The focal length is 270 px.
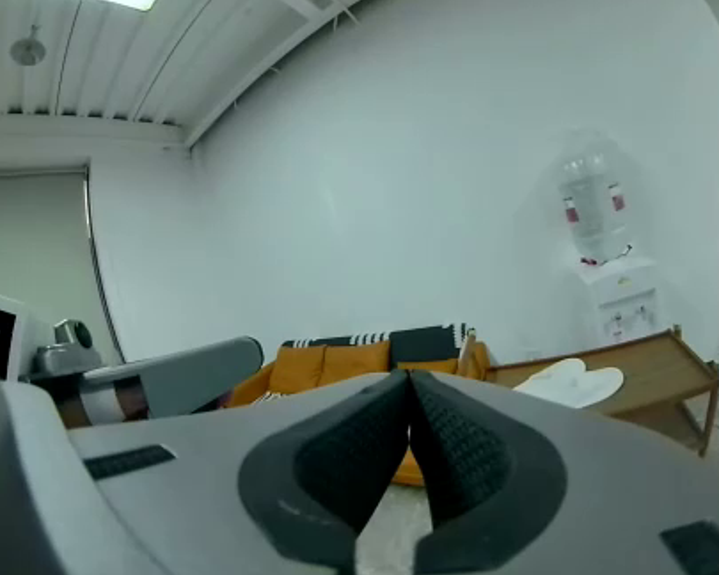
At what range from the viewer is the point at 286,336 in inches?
89.60

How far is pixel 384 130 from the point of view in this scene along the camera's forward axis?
4.496 feet

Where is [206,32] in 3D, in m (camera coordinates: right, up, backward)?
(-1.184, 1.699, -1.310)

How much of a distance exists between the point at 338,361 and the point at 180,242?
1897 millimetres

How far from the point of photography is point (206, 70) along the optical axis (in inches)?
65.24

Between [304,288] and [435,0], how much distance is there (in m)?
2.091

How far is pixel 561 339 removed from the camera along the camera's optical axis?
1148mm

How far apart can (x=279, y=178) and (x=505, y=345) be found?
1.879m

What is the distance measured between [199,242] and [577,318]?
3.088 m

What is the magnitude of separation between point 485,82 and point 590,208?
2.717 ft

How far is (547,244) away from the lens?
3.514 ft

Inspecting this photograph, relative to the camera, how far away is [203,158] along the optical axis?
2.449 meters

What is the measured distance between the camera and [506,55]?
2.931ft

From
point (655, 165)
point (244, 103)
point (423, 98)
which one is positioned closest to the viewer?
point (655, 165)

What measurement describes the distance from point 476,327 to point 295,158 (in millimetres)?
1631

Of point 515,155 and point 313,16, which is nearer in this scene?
point 515,155

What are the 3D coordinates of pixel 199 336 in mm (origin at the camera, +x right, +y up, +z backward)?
(-1496, -482, -2439)

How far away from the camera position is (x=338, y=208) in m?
1.678

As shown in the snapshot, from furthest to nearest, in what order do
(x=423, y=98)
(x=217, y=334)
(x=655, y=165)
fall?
(x=217, y=334)
(x=423, y=98)
(x=655, y=165)

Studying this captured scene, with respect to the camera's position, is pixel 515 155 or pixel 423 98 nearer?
pixel 515 155

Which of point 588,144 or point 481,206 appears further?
point 481,206

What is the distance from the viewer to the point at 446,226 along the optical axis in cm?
133.0

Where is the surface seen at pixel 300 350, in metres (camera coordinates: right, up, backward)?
(-0.436, -0.467, -2.022)
